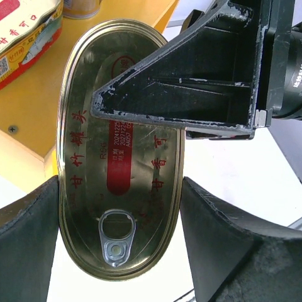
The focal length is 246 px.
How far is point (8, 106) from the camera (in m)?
0.221
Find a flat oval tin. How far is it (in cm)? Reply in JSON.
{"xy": [119, 189], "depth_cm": 13.7}
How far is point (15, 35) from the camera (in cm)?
20.3
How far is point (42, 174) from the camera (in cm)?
26.9
